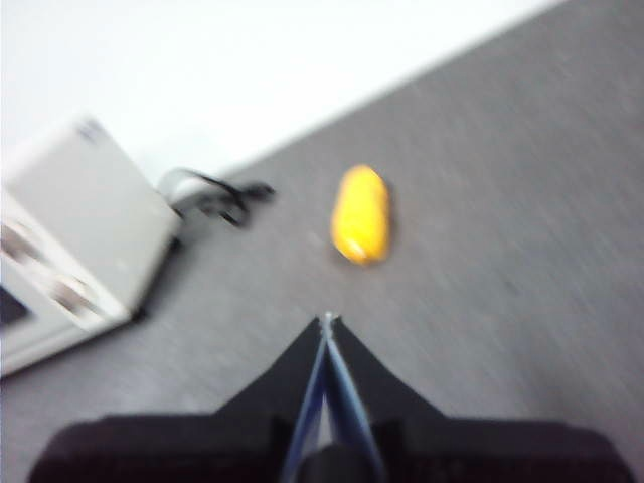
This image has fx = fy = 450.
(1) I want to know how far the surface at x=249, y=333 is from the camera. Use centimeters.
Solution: 41.1 cm
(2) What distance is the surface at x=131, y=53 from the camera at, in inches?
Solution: 27.8 in
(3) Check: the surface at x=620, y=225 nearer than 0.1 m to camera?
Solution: No
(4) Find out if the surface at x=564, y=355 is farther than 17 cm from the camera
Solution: Yes
